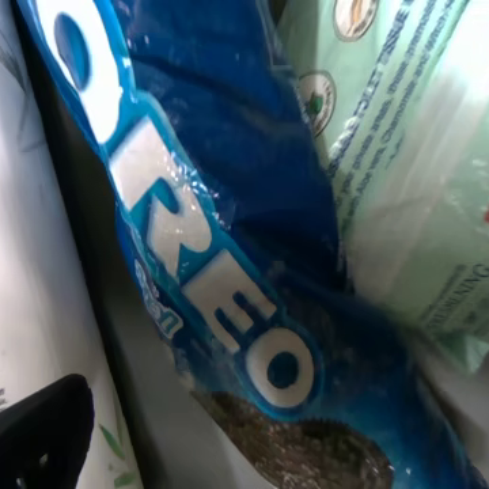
Find the distance between the blue Oreo pack located at [170, 68] and the camera. Answer in inches. Round it. Use a full sentence. -> The blue Oreo pack located at [170, 68] is at a depth of 3 inches.
In the wrist camera's image, what's the vertical gap between the blue Oreo pack located at [170, 68] and the gripper's pointing direction in inches? Round it. Use a full sentence. -> In the wrist camera image, the vertical offset of the blue Oreo pack located at [170, 68] from the gripper's pointing line is 3 inches up.
How should I move, left or right, to get my gripper in line with the blue Oreo pack located at [170, 68]? Use a full sentence. -> Relative to my fingers, the blue Oreo pack located at [170, 68] is on my left.
